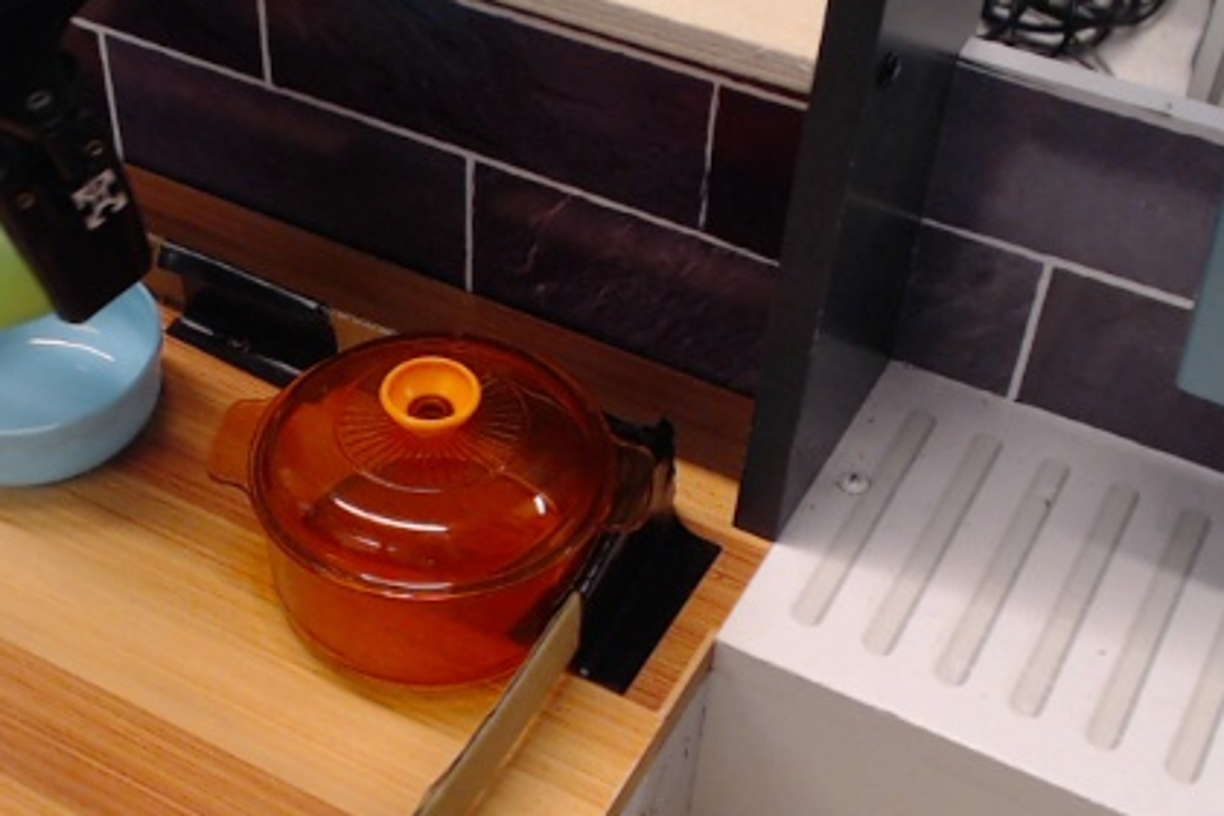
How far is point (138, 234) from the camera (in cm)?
41.6
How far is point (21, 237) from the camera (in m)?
0.39
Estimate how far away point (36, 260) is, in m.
0.40
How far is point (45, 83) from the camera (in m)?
0.38
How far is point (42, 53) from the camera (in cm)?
38.7
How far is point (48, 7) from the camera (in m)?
0.40
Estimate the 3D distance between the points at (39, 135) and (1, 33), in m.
0.04
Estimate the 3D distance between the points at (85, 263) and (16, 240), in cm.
2.1
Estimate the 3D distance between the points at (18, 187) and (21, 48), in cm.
3.2
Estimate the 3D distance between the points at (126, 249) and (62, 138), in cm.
5.6
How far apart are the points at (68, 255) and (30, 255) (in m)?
0.01
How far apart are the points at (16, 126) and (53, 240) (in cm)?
3.3
